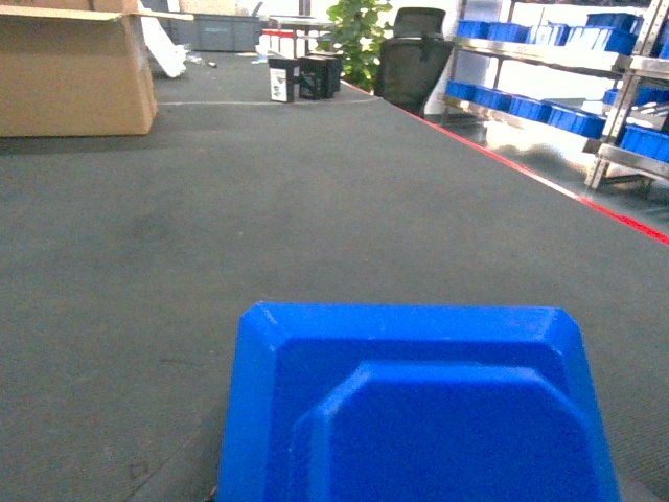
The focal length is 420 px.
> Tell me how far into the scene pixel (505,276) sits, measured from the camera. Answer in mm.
537 millimeters.
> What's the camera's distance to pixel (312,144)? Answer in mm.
996 millimeters.
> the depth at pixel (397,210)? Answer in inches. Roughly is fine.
27 inches.
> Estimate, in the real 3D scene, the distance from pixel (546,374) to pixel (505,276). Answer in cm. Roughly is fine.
50 centimeters.
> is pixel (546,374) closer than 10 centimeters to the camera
Yes.
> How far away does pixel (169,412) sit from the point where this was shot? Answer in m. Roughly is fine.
0.33 meters.
